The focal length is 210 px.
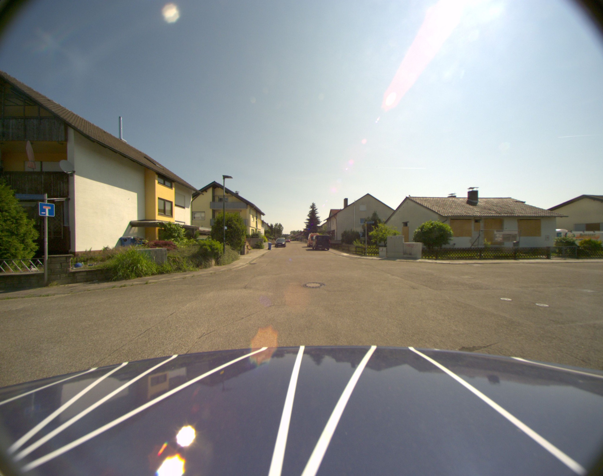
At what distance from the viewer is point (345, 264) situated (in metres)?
12.8

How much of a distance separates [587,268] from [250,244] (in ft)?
97.8

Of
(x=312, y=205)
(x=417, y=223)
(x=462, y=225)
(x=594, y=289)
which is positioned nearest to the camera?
(x=594, y=289)

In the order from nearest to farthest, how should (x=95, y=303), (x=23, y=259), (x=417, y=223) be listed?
(x=95, y=303) < (x=23, y=259) < (x=417, y=223)

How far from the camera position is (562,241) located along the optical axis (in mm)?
16003

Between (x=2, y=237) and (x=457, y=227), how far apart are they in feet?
91.5

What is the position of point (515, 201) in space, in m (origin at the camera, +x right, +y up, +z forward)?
(23.61, 4.33, 23.46)

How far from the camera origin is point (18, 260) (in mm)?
8376

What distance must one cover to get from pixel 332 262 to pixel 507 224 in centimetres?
1814

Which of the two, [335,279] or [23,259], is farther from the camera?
[23,259]

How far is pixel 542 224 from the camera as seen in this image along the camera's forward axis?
65.5 feet

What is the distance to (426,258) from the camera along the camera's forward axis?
14.5 metres

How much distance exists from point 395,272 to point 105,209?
1675 cm

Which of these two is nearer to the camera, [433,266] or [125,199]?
[433,266]

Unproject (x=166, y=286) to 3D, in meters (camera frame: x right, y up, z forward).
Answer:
(-4.89, -1.64, 7.61)

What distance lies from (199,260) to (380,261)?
11.3m

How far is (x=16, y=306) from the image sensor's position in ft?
18.6

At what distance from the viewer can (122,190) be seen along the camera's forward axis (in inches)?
551

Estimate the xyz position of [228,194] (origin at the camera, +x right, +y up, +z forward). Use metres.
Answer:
(-12.71, 7.80, 36.16)

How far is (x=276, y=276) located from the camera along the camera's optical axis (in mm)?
9241

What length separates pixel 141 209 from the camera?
15764 mm

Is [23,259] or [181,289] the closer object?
[181,289]

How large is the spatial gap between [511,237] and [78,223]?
1110 inches
